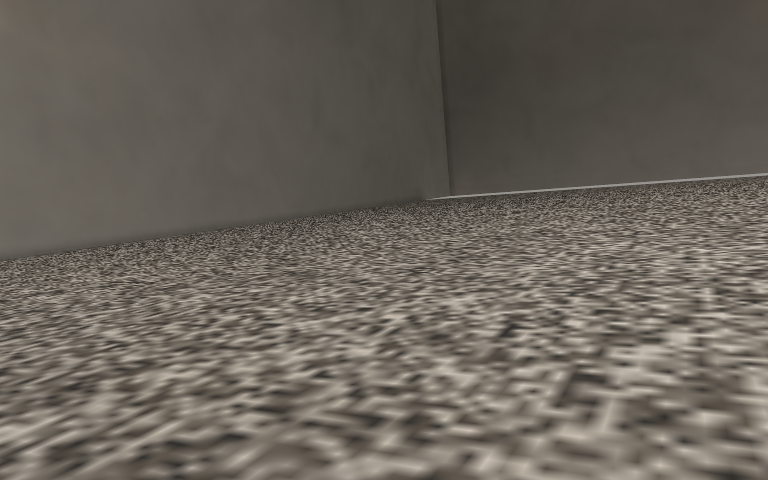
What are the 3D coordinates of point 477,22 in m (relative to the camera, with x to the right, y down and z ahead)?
(0.836, -1.945, 5.105)

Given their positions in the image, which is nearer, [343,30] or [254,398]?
[254,398]

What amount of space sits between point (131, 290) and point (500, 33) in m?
4.728

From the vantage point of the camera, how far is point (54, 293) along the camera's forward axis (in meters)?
0.982

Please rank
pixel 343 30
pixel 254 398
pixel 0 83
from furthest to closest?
pixel 343 30 → pixel 0 83 → pixel 254 398

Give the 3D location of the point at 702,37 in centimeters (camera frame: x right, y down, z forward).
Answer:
(241.0, -153.2, 431.8)

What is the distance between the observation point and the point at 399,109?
4.532 m

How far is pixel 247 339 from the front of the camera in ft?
1.782

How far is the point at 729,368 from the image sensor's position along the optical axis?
361mm

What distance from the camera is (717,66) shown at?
4296 millimetres

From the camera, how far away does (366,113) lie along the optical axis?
13.335 feet

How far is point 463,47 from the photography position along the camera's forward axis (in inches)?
204.40

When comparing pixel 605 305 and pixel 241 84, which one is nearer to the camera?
pixel 605 305

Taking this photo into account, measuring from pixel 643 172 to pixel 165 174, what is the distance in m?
3.732

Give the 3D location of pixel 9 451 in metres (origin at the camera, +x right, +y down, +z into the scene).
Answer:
(-0.215, 0.122, 0.328)

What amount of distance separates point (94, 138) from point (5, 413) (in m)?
2.061

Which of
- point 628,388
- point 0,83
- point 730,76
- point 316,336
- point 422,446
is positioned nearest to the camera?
point 422,446

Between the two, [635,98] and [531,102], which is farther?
[531,102]

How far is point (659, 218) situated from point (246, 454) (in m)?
1.343

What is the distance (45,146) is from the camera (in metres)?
2.030

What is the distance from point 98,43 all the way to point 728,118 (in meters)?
4.255

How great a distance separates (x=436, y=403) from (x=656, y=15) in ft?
16.263

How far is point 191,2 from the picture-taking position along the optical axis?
8.705 feet
